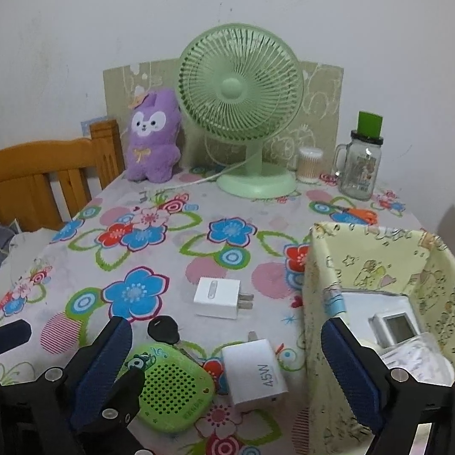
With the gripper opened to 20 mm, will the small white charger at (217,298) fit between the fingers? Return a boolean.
False
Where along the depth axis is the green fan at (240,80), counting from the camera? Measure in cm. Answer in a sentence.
The depth of the green fan at (240,80) is 33 cm.
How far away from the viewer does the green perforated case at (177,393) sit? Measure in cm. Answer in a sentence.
In this image, the depth of the green perforated case at (177,393) is roughly 20 cm.
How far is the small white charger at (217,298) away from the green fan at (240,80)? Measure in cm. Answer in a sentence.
Measured point to point, the small white charger at (217,298) and the green fan at (240,80) are 31 cm apart.
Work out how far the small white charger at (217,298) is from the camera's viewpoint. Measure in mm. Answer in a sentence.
From the viewpoint of this photo, the small white charger at (217,298) is 264 mm away.
